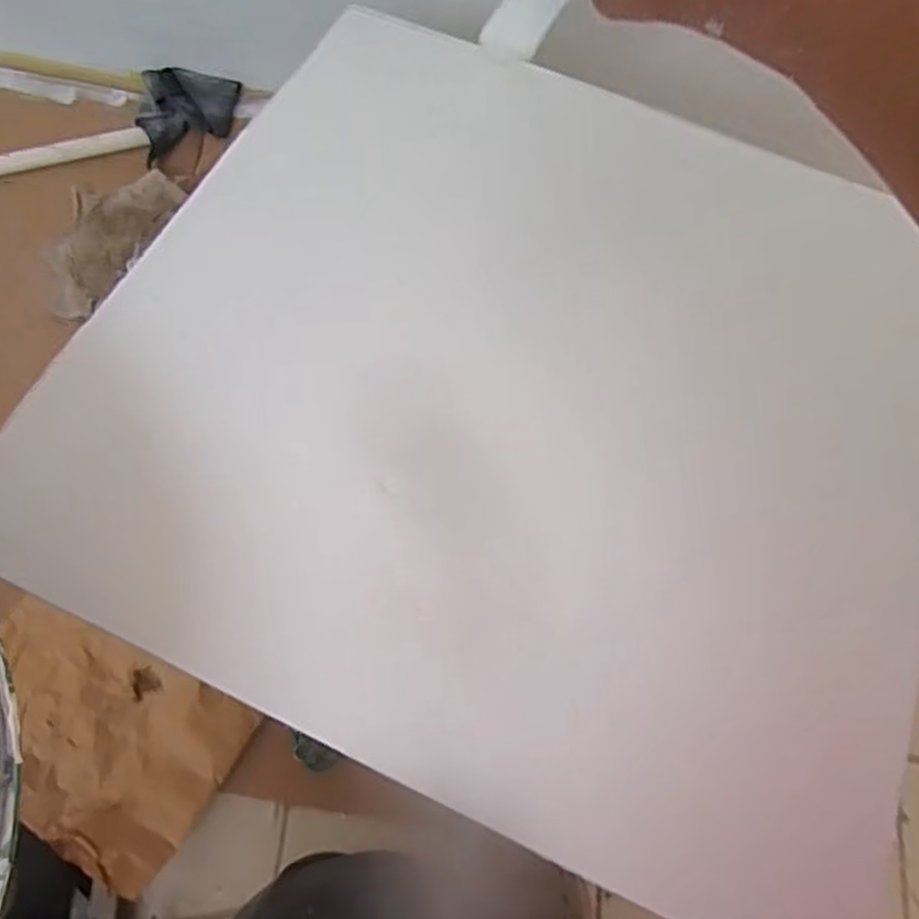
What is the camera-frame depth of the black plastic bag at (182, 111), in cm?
85.4
